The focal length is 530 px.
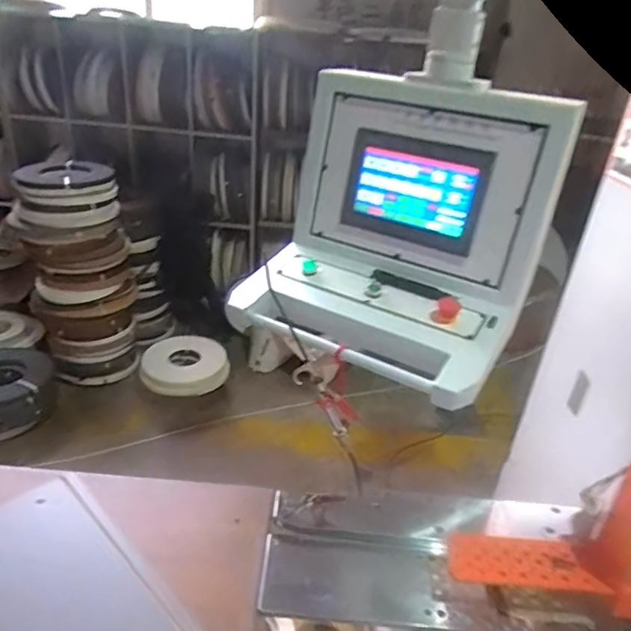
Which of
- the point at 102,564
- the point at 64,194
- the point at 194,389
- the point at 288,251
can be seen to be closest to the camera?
the point at 102,564

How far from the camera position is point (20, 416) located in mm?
2289

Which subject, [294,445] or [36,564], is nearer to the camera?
[36,564]

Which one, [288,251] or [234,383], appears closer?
[288,251]

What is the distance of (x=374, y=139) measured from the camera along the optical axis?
105.6cm

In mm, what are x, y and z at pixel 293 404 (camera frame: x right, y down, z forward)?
(-108, 433, 2601)

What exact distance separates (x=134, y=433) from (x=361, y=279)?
1.864m

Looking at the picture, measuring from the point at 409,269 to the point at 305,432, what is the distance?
1.592 m

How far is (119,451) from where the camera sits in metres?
2.438

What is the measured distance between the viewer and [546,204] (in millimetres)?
932

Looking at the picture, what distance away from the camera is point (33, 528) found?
882mm

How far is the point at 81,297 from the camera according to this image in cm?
258.1

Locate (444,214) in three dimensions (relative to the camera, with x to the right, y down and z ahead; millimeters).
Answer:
(245, -193, 1012)

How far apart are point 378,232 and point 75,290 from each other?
1.933 meters

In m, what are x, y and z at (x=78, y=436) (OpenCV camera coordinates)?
(-1.110, 0.570, 2.496)

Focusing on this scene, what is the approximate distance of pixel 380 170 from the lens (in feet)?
3.424

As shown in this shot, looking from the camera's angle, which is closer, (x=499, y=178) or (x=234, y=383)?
(x=499, y=178)

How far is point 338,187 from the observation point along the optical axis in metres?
1.149

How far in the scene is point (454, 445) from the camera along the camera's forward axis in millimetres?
2406

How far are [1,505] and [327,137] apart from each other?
2.970ft

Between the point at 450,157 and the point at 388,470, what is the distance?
1765 mm

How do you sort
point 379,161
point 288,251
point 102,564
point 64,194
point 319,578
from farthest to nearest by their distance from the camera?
point 64,194, point 288,251, point 379,161, point 102,564, point 319,578

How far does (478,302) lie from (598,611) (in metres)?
0.522
